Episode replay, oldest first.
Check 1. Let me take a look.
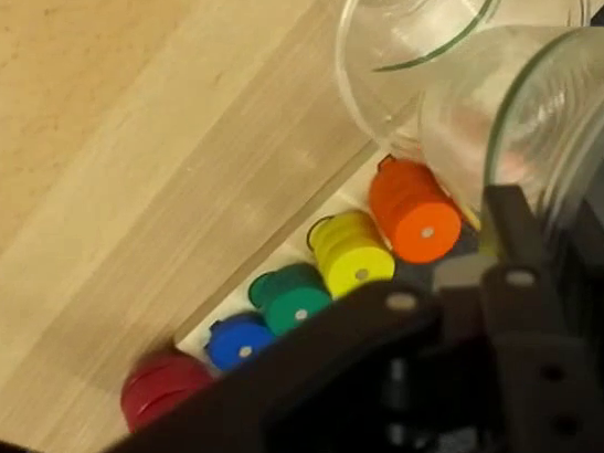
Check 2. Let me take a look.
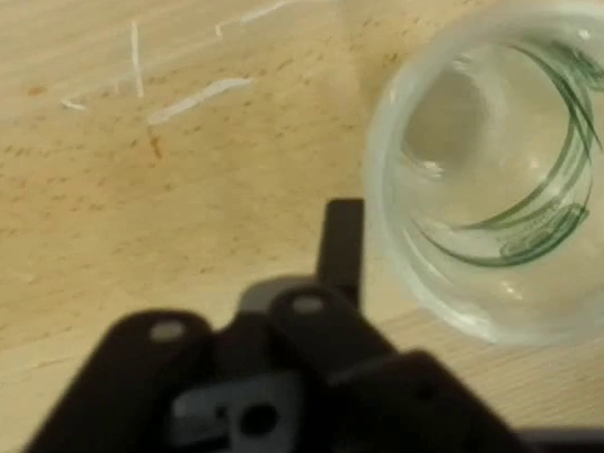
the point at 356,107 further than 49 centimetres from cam no
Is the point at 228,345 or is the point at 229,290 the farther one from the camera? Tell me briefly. The point at 229,290 is further away.
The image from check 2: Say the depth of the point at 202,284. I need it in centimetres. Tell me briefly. Roughly 34 centimetres from the viewpoint.
